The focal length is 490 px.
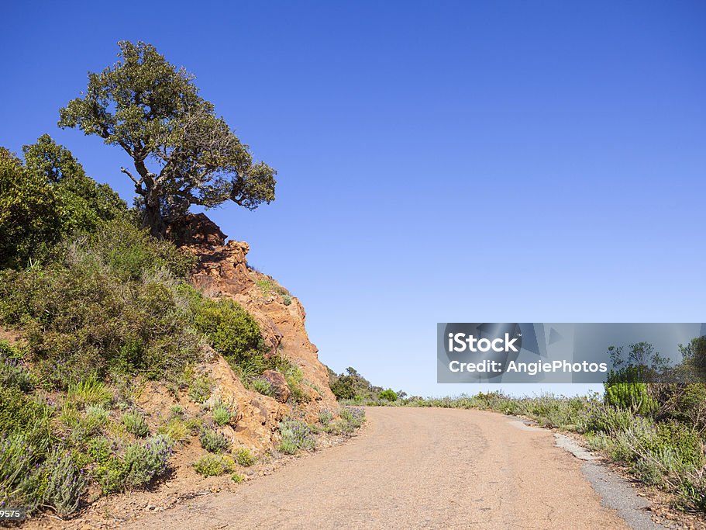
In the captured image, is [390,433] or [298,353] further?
[298,353]

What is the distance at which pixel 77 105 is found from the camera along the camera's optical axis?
25364 millimetres

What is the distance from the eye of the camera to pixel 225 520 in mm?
7377

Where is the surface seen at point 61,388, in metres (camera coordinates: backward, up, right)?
(-10.42, -2.58, -6.10)

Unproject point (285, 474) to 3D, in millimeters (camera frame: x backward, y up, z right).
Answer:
(-10527, -4455, -1434)

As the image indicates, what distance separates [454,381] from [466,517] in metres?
20.0

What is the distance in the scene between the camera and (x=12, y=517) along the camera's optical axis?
659 cm

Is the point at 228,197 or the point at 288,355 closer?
the point at 288,355

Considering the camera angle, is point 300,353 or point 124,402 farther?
point 300,353

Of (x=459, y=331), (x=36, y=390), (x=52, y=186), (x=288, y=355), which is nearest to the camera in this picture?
(x=36, y=390)

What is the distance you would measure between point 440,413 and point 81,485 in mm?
19461

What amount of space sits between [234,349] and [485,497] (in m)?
9.12

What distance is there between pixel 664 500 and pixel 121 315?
12218 millimetres

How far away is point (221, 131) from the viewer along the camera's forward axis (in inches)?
1012

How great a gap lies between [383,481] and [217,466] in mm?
3340

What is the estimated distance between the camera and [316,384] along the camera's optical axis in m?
18.4

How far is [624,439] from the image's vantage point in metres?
11.7

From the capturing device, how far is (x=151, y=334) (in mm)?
12789

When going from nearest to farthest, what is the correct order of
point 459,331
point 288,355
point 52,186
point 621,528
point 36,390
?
point 621,528 < point 36,390 < point 52,186 < point 288,355 < point 459,331

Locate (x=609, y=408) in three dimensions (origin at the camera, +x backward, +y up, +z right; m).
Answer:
(-16.03, -4.69, 8.39)

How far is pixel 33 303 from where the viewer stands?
39.0 ft

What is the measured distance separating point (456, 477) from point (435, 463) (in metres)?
1.55

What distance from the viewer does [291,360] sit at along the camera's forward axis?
1880 cm
